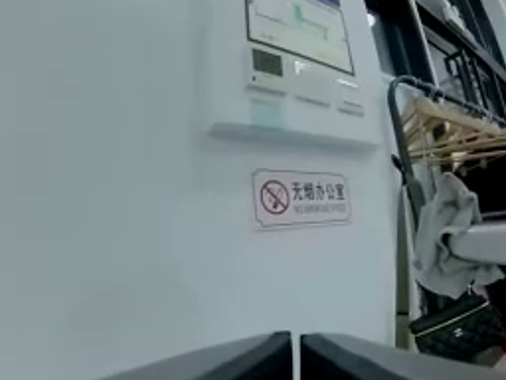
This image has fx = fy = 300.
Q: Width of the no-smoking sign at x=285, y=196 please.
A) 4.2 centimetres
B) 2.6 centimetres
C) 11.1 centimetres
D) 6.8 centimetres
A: C
